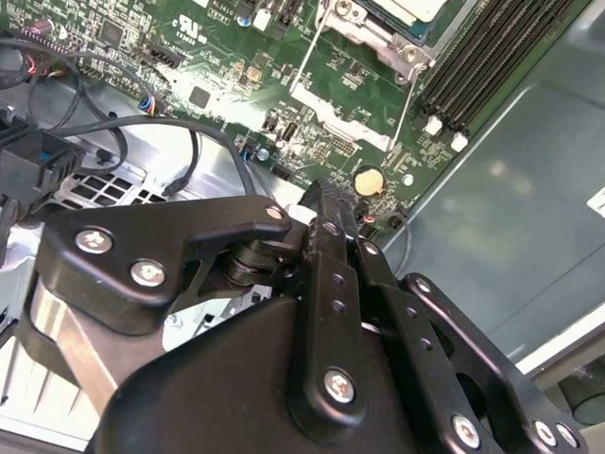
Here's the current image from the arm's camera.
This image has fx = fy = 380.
Input: What's the 3D distance the surface at [322, 75] to the surface at [495, 237] (centimeters)?
Output: 13.4 centimeters.
Input: Distance of the surface at [322, 75] from camera < 34 centimeters? (yes/no)
Output: Yes.
Input: Estimate depth: the surface at [427, 267]. (in centimeters)
Output: 22.8 centimeters.
Input: Work out how far the surface at [540, 232] is from the camera's viewpoint. (in centimeters)
Output: 16.6 centimeters.
